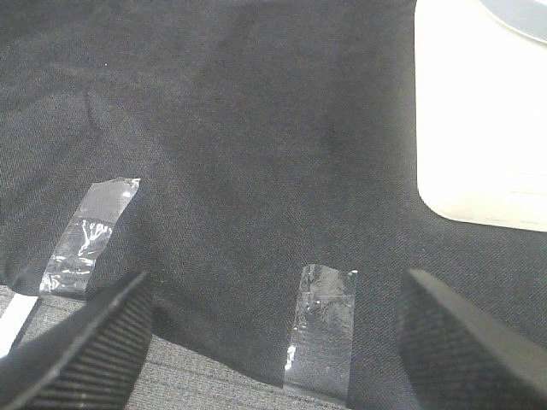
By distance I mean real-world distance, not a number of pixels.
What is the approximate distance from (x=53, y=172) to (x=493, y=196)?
14.90 inches

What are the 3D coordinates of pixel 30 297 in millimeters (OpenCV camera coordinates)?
(-191, 84, 340)

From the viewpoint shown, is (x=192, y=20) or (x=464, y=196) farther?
(x=192, y=20)

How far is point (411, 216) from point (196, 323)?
201 millimetres

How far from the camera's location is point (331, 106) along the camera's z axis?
17.67 inches

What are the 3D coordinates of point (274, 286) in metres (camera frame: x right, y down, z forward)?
(0.001, 0.077, 0.341)

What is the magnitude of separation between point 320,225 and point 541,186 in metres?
0.16

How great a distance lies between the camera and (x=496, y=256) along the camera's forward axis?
13.79 inches

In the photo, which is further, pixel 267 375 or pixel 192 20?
pixel 192 20

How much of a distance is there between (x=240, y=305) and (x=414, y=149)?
22.2cm

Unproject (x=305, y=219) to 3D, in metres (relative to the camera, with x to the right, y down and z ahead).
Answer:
(0.028, 0.025, 0.374)

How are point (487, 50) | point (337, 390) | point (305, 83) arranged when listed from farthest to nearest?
point (305, 83)
point (337, 390)
point (487, 50)

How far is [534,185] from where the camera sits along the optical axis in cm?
29.3

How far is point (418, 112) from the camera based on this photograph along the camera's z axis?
17.03 inches

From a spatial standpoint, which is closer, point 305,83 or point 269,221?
point 269,221

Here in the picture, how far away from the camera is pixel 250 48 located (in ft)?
1.65

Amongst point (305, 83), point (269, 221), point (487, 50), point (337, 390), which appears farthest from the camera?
point (305, 83)

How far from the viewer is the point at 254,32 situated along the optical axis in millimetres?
519

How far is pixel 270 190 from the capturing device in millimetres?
391

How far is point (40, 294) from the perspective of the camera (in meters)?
0.34

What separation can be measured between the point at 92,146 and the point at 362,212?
10.53 inches

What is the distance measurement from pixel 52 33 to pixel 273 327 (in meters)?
0.44

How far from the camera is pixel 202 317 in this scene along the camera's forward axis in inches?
12.95
